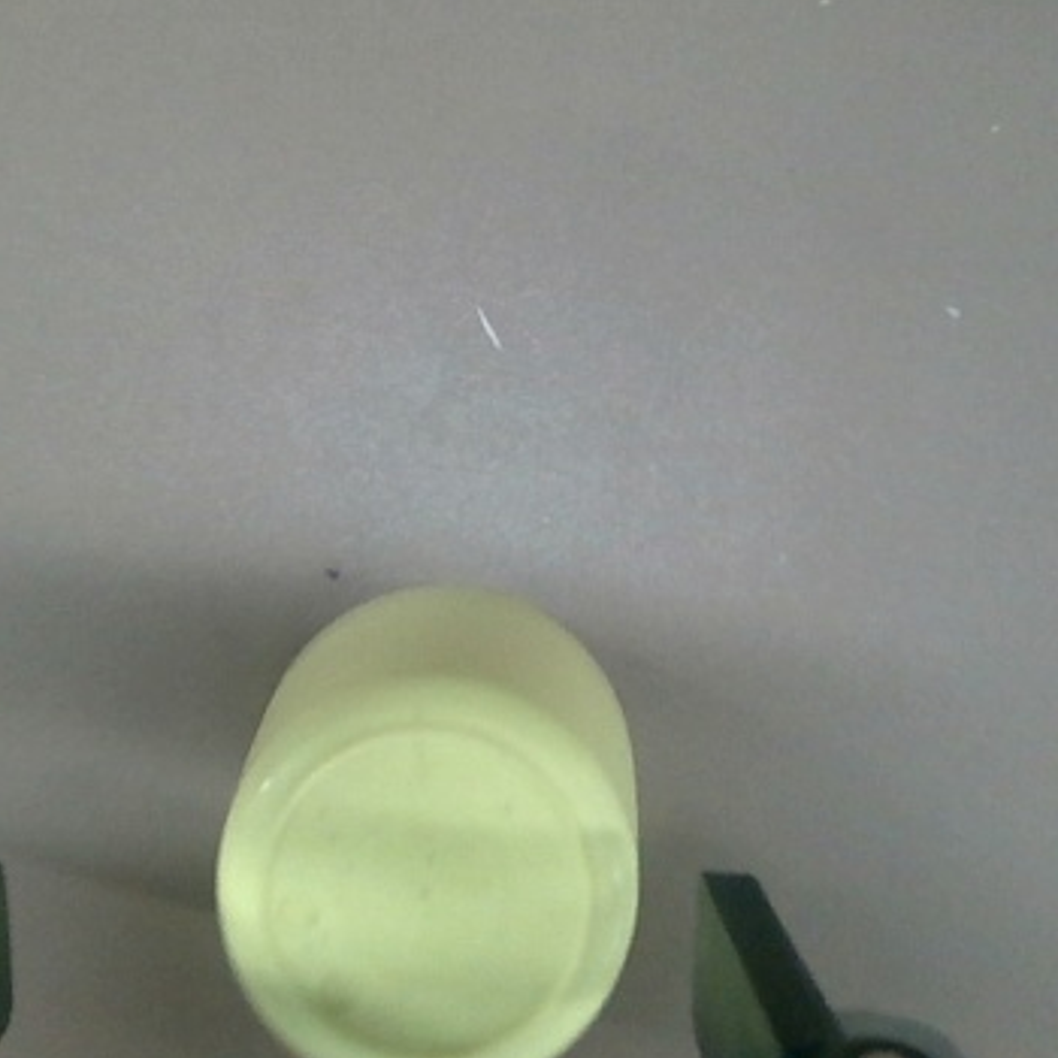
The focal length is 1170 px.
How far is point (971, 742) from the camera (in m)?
0.234
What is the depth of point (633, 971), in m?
0.233
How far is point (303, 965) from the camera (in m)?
0.155
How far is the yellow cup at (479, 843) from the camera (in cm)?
15.9
